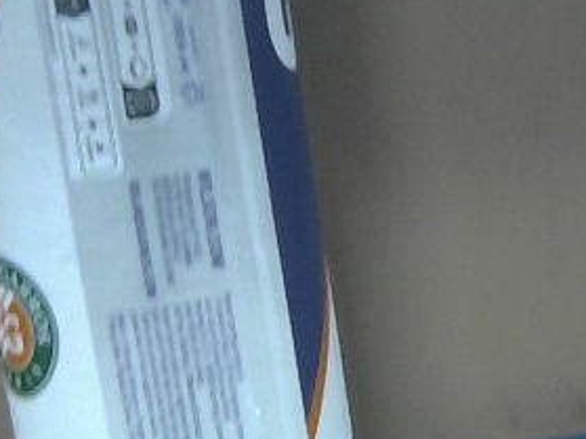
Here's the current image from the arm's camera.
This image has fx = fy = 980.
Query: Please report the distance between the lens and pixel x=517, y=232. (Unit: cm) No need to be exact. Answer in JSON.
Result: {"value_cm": 26}
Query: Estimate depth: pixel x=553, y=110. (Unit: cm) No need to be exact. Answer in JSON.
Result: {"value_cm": 26}
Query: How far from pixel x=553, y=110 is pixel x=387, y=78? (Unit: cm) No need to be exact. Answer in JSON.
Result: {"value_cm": 5}
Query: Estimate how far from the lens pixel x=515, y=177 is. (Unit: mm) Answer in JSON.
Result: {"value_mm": 258}
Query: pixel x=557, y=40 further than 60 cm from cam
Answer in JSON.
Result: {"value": false}
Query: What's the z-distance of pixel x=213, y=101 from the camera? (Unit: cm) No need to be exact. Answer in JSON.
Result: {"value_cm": 19}
